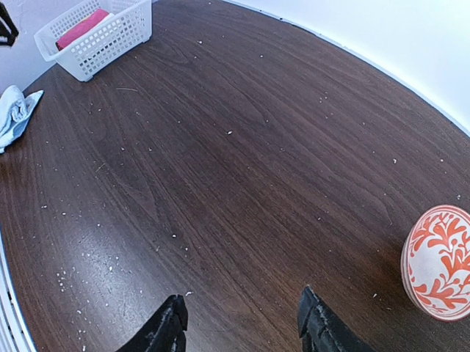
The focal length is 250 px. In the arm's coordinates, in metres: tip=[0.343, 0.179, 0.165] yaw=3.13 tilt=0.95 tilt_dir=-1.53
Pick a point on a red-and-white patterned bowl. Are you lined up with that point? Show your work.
Red-and-white patterned bowl: at (436, 248)
Where the gripper would land if lowered straight down: (255, 307)
Gap right in the image ≈ 0.207 m
Gap up in the image ≈ 0.031 m
Image right, in the arm's axes = (cos(yaw), sin(yaw)) = (cos(3.13), sin(3.13)) = (-1.000, 0.012)
Image up, in the arm's axes = (-sin(yaw), cos(yaw)) = (-0.012, -1.000)
Move = gap right * image right + gap up * image up = 0.207 * (-1.000, 0.012) + 0.031 * (-0.012, -1.000) = (-0.207, -0.029) m
Target = tip + move = (0.343, 0.179) + (-0.207, -0.029) = (0.136, 0.150) m
Length of the move = sqrt((-0.207)^2 + (-0.029)^2) = 0.209 m
Lined up (within 0.02 m)? 0.209 >= 0.02, so no
